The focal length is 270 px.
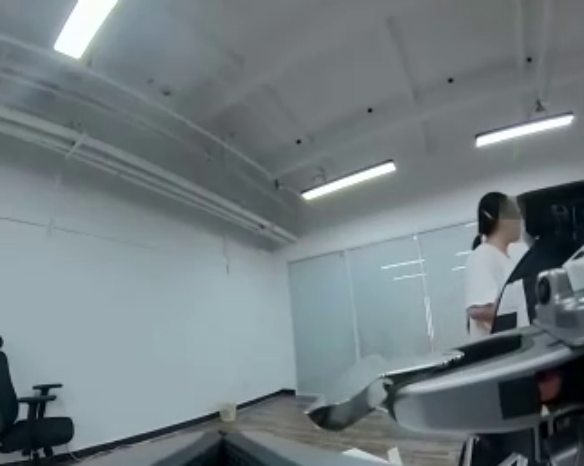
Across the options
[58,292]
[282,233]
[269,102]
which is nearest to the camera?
[58,292]

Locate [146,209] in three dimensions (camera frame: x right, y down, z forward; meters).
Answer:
(-1.651, -0.338, 2.916)

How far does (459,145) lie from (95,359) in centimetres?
566.9

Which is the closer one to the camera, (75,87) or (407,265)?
(75,87)

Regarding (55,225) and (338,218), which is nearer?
(55,225)

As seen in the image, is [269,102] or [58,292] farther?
[269,102]

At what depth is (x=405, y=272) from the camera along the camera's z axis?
414.9cm

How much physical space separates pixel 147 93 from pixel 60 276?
2230 mm

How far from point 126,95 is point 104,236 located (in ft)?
4.774

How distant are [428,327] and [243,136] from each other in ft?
12.219

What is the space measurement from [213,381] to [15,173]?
317.1cm

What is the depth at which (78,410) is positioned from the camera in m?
1.508

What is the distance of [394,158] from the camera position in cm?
467.5

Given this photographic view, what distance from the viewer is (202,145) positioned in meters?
3.364

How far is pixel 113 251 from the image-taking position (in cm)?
237.5

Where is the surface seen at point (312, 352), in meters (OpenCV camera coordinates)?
(0.413, 1.977, 4.355)

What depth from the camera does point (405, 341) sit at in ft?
12.516

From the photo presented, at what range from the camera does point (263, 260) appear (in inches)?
187.57

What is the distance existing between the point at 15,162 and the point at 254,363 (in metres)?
3.912

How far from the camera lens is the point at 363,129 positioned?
389.1 centimetres

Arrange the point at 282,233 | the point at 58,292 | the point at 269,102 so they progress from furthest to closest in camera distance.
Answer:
the point at 282,233
the point at 269,102
the point at 58,292

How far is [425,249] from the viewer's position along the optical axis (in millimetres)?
4120

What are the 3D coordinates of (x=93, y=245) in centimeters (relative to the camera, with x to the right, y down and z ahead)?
(-186.4, 3.4, 218.9)
